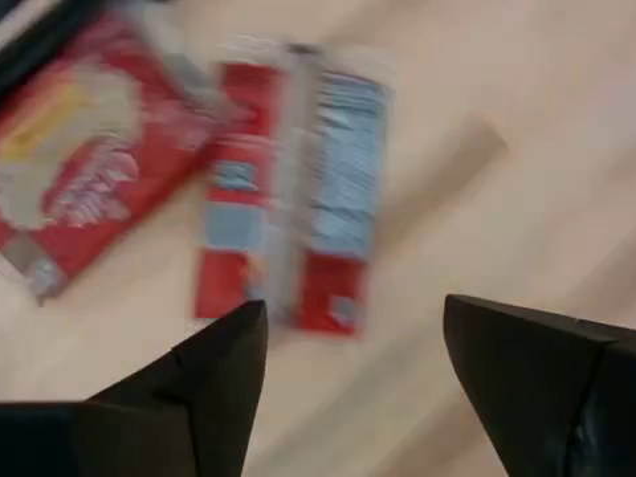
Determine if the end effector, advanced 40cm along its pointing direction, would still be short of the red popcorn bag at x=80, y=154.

no

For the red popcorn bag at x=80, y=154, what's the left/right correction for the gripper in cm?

left: 16.4cm

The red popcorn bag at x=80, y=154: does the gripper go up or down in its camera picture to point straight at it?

up

